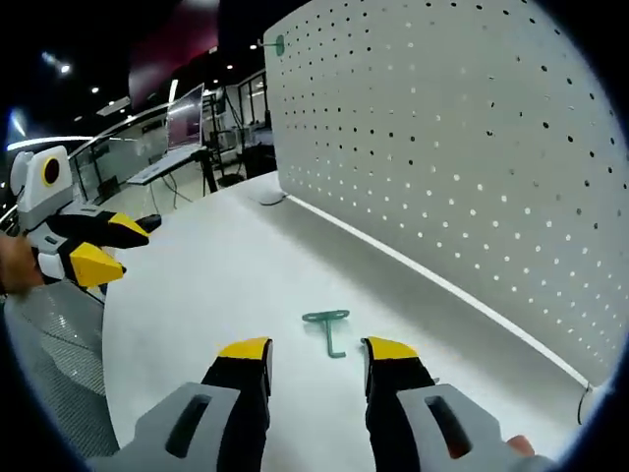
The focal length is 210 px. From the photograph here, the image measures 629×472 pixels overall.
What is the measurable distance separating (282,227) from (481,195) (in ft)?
0.935

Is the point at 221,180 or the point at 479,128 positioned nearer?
the point at 479,128

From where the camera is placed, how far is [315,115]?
258 millimetres

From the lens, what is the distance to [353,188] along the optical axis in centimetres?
27.1

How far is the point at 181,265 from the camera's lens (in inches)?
10.64

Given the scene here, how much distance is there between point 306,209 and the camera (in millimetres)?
381

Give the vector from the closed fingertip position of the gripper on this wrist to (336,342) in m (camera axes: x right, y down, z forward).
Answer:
(0.005, 0.036, 0.046)

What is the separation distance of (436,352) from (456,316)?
0.052 metres

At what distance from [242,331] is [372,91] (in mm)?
286

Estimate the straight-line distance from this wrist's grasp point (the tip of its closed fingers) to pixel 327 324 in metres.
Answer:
0.061

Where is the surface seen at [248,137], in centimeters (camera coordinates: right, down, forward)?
(-167.8, -252.8, 430.9)

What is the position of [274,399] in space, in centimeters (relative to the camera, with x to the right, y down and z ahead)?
(-3.5, 12.7, 13.0)

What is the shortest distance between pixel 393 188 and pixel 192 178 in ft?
15.583

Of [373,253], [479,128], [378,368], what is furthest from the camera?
[373,253]

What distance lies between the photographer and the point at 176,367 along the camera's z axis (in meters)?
0.143

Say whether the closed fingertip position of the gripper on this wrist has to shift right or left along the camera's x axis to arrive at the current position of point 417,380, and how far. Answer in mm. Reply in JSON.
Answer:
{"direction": "right", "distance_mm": 25}

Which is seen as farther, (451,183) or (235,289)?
(235,289)

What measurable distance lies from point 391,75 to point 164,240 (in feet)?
1.501

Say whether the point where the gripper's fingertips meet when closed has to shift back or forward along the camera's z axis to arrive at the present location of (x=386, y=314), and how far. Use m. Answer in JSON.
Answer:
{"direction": "forward", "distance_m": 0.066}

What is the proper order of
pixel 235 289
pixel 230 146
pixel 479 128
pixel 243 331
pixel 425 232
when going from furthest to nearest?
pixel 230 146, pixel 235 289, pixel 425 232, pixel 243 331, pixel 479 128

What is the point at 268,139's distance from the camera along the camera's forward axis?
237.9 centimetres

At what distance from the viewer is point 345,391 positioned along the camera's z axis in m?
0.134

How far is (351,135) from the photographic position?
23.0 centimetres

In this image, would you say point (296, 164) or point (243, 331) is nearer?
point (243, 331)

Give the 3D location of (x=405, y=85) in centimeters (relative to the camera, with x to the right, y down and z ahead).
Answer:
(8.4, -15.2, 14.4)

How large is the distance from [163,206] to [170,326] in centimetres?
360.6

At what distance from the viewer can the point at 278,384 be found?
141mm
